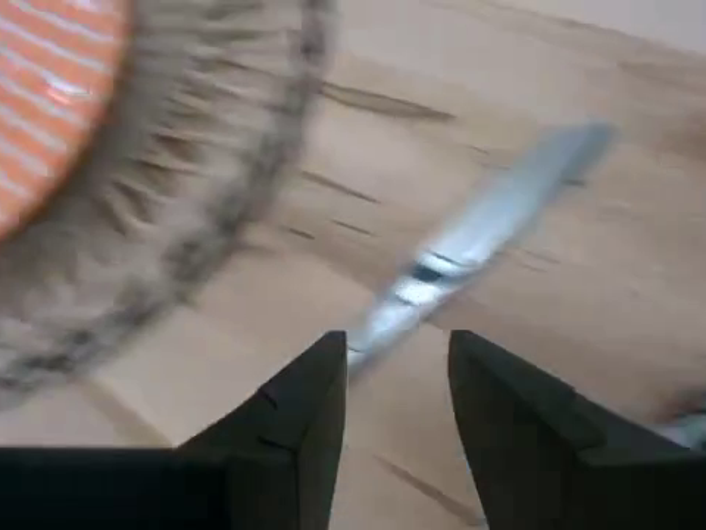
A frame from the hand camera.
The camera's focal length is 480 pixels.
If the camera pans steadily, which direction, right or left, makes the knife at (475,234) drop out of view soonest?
left
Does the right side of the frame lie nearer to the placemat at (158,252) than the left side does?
no
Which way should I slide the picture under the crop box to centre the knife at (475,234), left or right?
left
